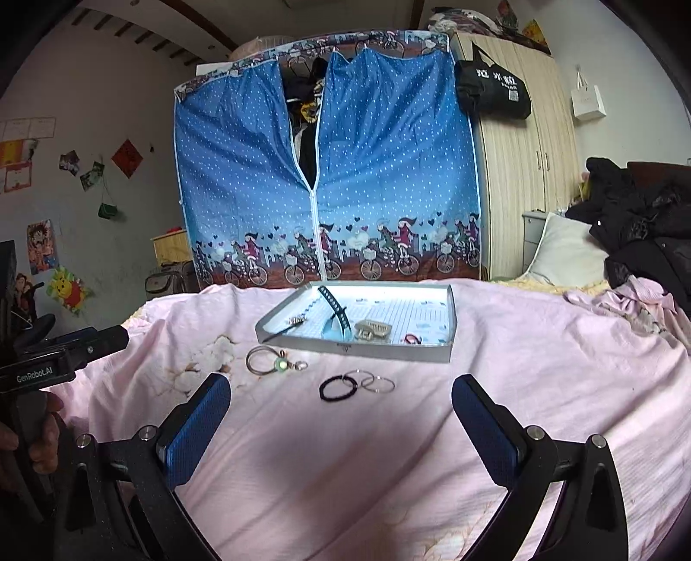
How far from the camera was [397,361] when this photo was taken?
1.258ft

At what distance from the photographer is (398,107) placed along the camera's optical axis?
3.070 feet

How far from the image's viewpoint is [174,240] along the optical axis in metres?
1.472

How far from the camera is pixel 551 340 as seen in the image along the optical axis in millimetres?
326

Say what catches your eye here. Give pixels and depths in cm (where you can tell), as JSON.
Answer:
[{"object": "black strap", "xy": [335, 309]}, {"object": "blue wardrobe cover", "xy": [328, 173], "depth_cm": 110.5}, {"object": "hairpin", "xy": [299, 321], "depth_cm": 52.4}, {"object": "beige hair clip", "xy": [374, 330], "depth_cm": 41.5}, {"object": "small red band", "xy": [413, 340]}]

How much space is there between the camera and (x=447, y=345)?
0.348m

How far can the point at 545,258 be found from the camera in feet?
2.277

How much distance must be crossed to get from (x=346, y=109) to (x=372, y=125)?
0.459 ft

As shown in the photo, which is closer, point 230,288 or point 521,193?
point 230,288

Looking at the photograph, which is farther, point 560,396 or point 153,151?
point 153,151

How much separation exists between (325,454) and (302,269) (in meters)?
1.069

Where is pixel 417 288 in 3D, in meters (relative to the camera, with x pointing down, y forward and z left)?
(-0.026, 0.581, -0.171)

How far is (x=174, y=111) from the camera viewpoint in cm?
102.2

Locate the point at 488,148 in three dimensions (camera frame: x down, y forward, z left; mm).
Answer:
(-733, 985, -710)

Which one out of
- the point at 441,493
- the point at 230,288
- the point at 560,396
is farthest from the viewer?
the point at 230,288

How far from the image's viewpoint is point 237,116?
999mm

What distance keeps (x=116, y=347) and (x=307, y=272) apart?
1.124 meters

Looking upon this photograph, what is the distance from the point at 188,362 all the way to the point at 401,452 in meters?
0.377
